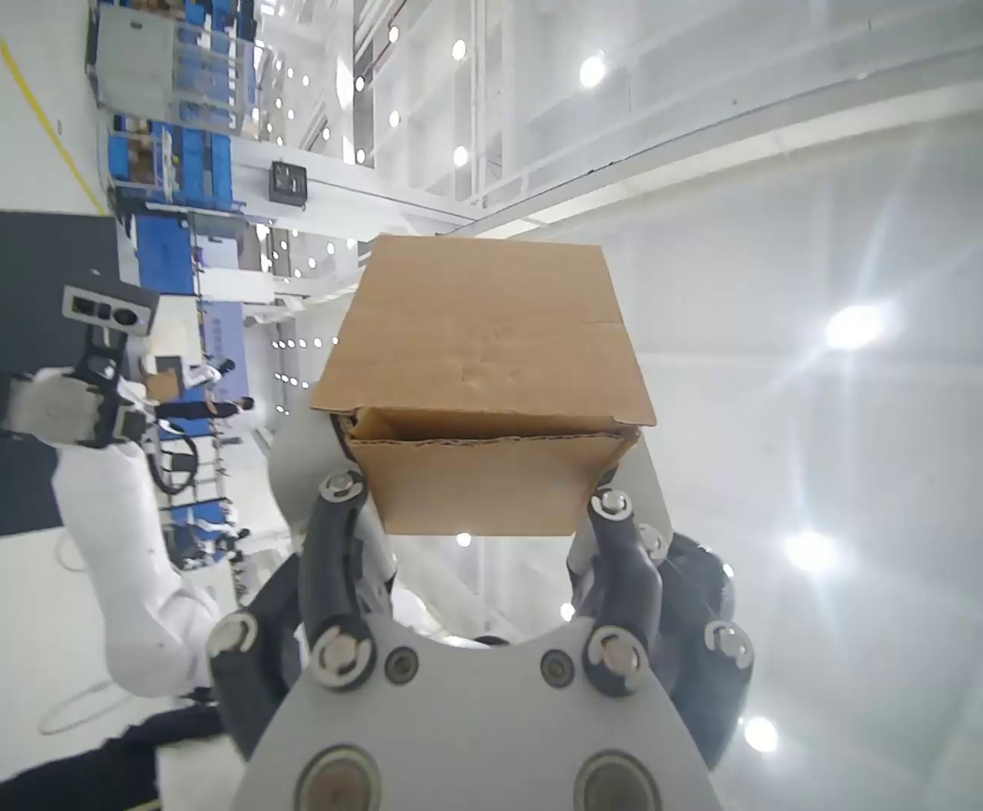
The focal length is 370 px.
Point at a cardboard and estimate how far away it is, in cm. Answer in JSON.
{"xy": [486, 372], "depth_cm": 9.4}
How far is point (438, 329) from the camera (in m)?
0.103
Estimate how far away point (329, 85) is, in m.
6.151
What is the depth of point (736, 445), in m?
3.822
